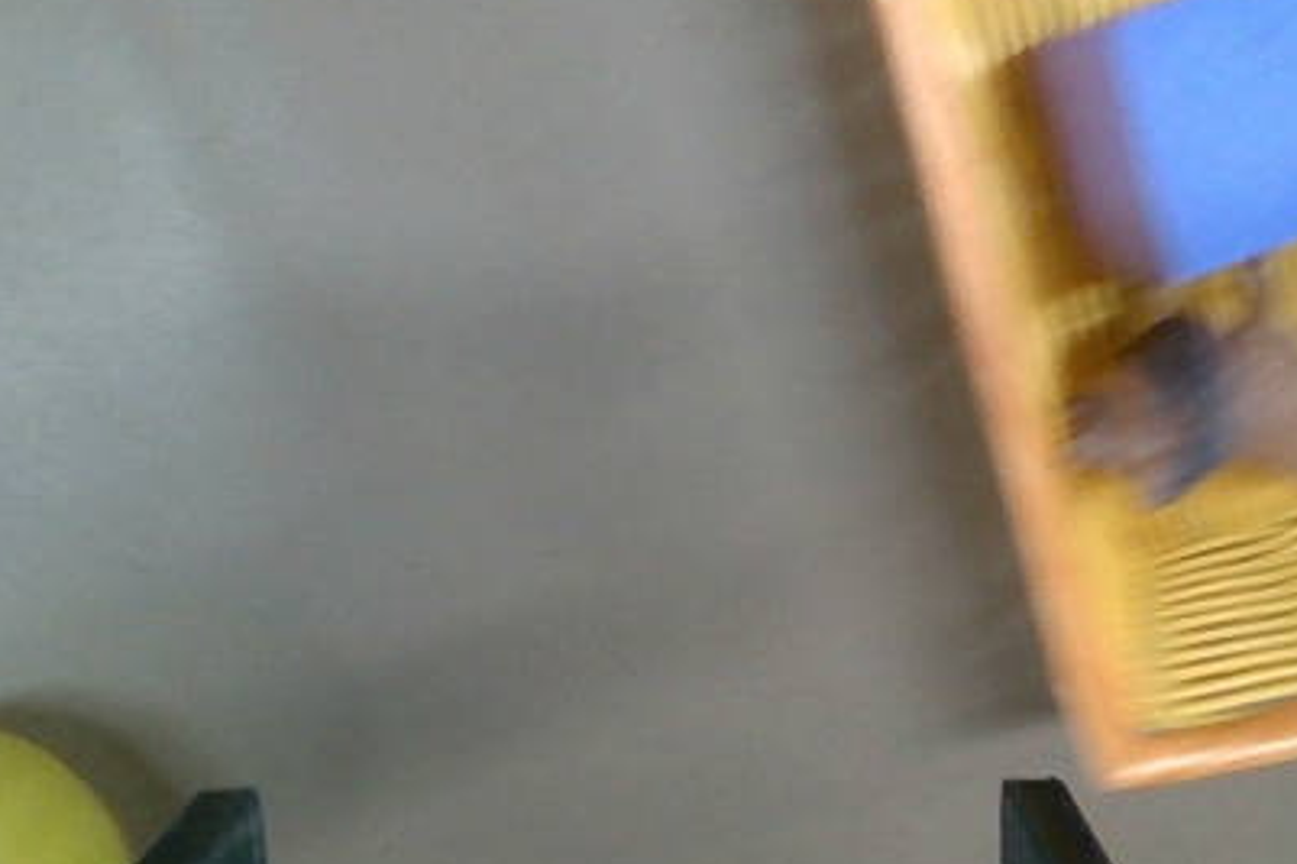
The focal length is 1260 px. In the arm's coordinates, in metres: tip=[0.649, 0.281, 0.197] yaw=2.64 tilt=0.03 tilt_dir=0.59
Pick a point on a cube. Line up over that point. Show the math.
Cube: at (1220, 108)
Spot straight below the gripper: (685, 457)
Offset right in the picture ≈ 0.125 m
Offset up in the picture ≈ 0.094 m
Picture right, in the arm's axes = (cos(yaw), sin(yaw)) = (cos(2.64), sin(2.64)) = (-0.877, 0.481)
Picture up, in the arm's axes = (-sin(yaw), cos(yaw)) = (-0.481, -0.877)
Move = offset right · picture right + offset up · picture up = 0.125 · (-0.877, 0.481) + 0.094 · (-0.481, -0.877) = (-0.155, -0.022) m
New position = tip + move = (0.649, 0.281) + (-0.155, -0.022) = (0.494, 0.259) m
Length of the move = √((-0.155)² + (-0.022)²) = 0.157 m
Lined up before moving (within 0.02 m)? 0.157 ≥ 0.02, so no
